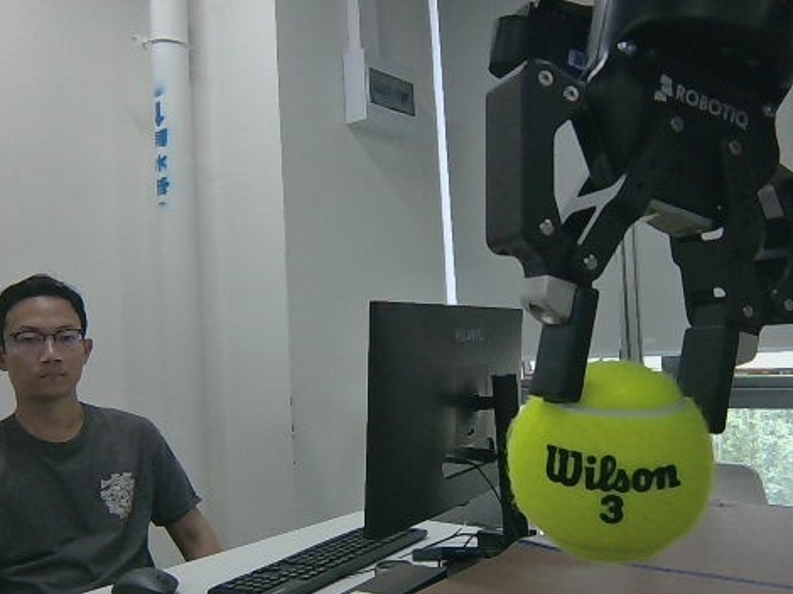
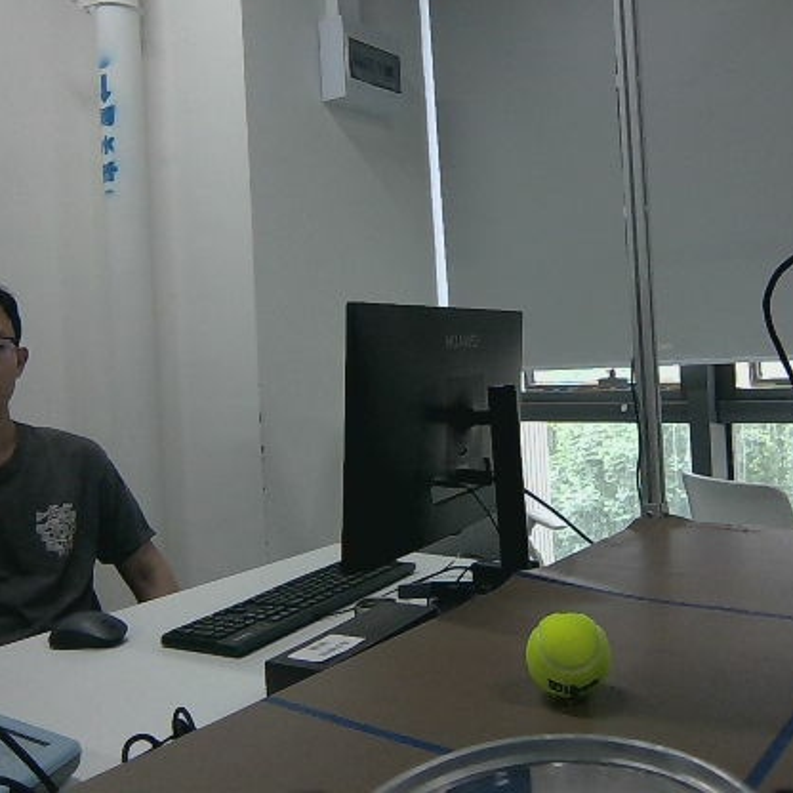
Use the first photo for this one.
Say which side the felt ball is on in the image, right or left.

Right

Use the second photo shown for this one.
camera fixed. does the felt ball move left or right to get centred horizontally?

Left

